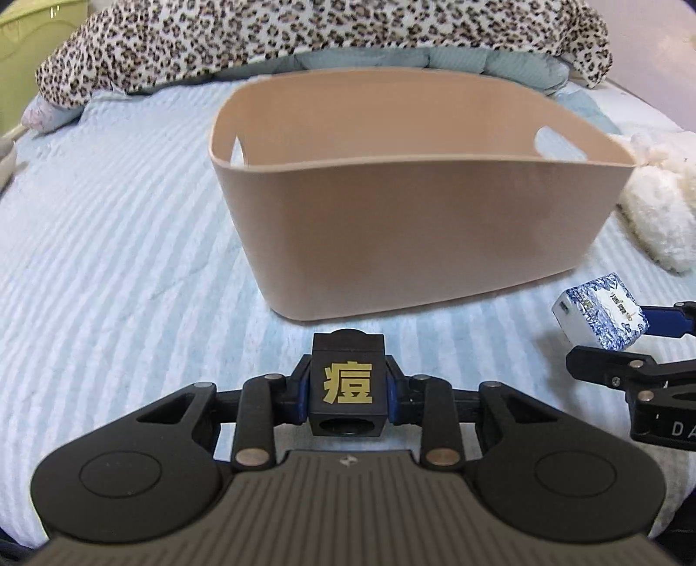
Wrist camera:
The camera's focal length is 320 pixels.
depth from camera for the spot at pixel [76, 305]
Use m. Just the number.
0.205
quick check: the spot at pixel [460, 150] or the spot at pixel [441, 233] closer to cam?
spot at pixel [441, 233]
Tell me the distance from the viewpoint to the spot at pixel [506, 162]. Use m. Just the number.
0.124
